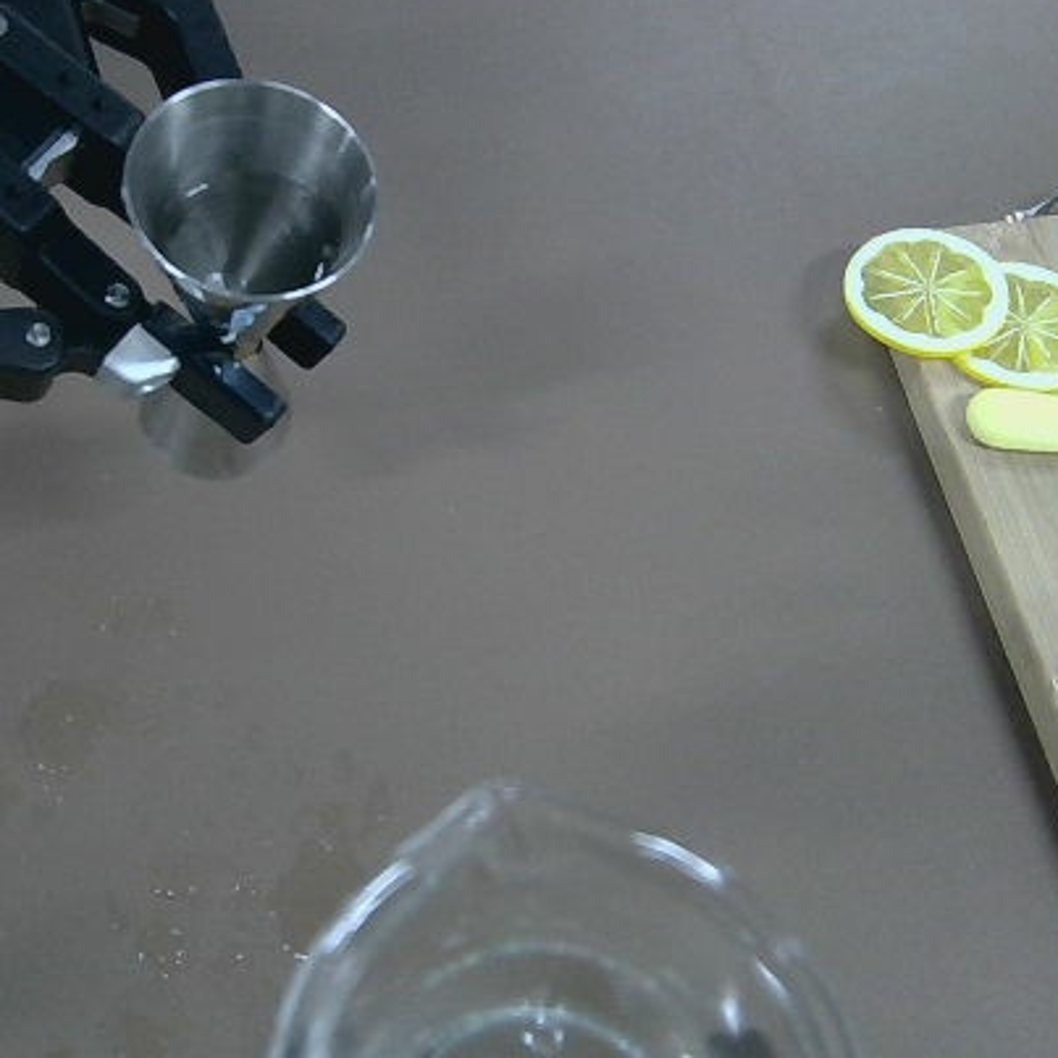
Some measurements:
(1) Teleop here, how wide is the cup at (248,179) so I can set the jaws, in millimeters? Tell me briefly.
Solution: 50 millimeters wide.
